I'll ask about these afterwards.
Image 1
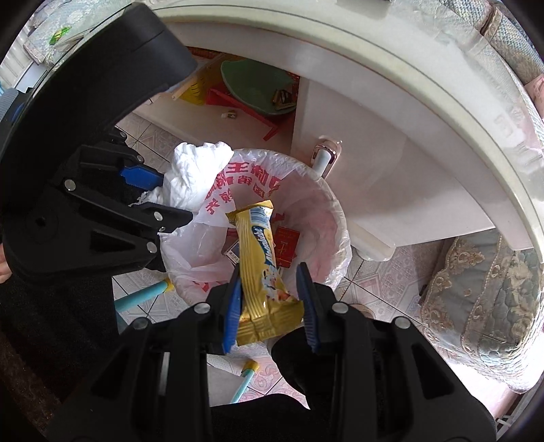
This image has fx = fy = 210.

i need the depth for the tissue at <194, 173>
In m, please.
0.146 m
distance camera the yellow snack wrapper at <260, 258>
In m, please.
0.116 m
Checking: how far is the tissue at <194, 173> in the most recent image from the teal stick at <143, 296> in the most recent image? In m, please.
0.380 m
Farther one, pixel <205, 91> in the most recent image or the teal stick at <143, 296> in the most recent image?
pixel <205, 91> in the most recent image
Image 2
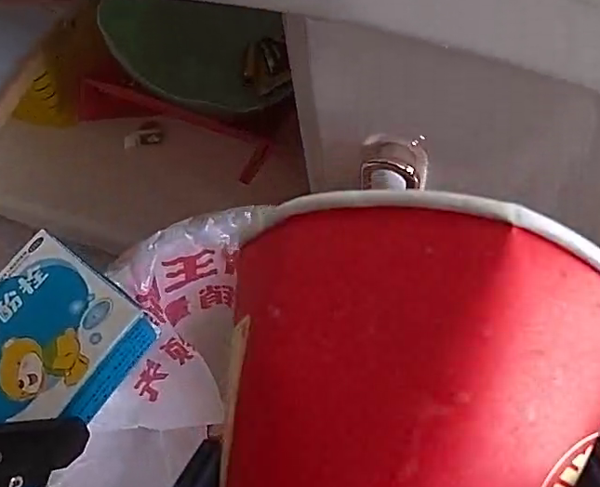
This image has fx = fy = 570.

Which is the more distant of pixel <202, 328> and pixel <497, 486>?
pixel <202, 328>
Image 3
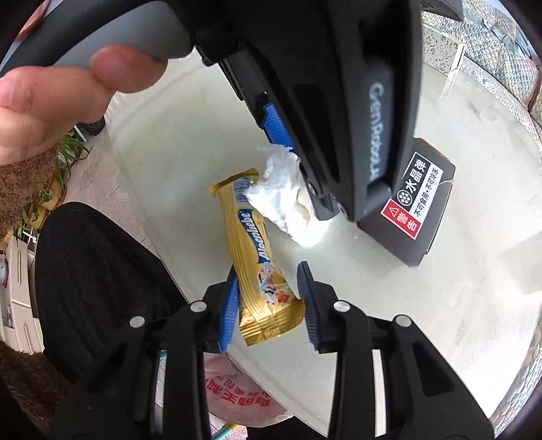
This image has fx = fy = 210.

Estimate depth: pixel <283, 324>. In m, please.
0.095 m
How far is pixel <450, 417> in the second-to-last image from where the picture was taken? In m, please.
0.076 m
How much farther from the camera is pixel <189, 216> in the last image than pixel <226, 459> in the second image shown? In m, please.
0.073 m
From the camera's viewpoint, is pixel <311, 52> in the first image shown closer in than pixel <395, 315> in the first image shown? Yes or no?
yes
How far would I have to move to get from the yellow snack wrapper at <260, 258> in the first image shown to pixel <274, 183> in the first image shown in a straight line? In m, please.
0.214 m
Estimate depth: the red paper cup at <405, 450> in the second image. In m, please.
0.076 m
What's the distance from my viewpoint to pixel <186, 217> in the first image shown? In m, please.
0.154 m
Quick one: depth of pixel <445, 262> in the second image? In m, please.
0.082 m
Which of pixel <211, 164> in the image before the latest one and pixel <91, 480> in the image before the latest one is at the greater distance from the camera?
pixel <211, 164> in the image before the latest one
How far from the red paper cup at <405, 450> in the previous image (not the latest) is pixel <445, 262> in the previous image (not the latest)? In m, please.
0.028 m
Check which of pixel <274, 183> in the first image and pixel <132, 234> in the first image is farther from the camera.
pixel <274, 183> in the first image
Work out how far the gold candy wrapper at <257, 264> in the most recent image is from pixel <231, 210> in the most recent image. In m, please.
0.040 m
